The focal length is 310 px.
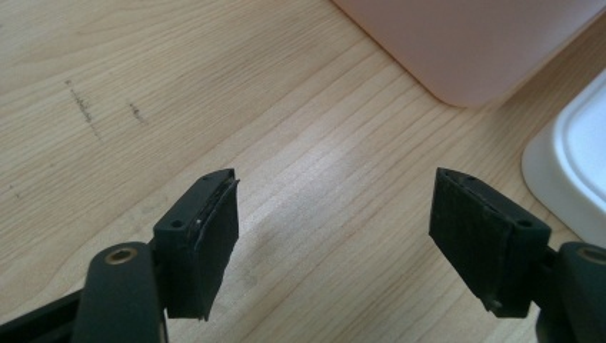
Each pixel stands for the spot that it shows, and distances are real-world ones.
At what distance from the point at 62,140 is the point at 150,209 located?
0.059 meters

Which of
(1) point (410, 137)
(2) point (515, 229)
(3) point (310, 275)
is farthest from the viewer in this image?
(1) point (410, 137)

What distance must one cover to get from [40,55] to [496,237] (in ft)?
0.735

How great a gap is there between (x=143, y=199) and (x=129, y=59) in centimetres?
8.0

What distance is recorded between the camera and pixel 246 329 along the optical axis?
12.8cm

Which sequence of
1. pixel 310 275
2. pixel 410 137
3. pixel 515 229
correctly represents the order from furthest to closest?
1. pixel 410 137
2. pixel 310 275
3. pixel 515 229

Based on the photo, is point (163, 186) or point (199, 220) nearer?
point (199, 220)

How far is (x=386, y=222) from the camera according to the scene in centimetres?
14.3

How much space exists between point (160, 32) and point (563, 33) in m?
0.190

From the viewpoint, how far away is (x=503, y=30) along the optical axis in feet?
0.388

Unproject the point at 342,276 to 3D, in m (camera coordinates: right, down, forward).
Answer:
(0.017, 0.046, 0.136)

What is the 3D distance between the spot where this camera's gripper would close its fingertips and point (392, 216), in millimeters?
46

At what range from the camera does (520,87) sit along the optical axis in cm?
16.8

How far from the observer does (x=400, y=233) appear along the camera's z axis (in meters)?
0.142

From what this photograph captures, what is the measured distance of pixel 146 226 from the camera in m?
0.140

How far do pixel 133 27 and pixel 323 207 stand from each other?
14.7 centimetres

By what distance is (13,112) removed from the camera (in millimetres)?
156

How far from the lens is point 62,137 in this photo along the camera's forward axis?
15.2 cm

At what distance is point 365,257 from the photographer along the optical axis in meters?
0.138

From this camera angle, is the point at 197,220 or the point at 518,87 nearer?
the point at 197,220

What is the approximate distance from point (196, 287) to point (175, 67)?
13.6cm

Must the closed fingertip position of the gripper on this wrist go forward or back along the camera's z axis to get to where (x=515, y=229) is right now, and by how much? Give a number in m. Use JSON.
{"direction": "back", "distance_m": 0.046}

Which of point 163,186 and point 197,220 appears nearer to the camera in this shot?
point 197,220

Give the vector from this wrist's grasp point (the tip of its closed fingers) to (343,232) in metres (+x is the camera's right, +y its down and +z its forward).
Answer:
(0.009, 0.020, 0.028)

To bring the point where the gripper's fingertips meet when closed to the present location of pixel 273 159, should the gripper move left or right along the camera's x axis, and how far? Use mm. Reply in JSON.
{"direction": "left", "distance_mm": 24}

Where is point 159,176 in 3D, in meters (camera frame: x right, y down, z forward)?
(-0.069, 0.002, 0.147)

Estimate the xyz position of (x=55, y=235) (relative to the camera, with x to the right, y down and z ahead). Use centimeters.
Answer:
(-11.1, 2.8, 13.8)
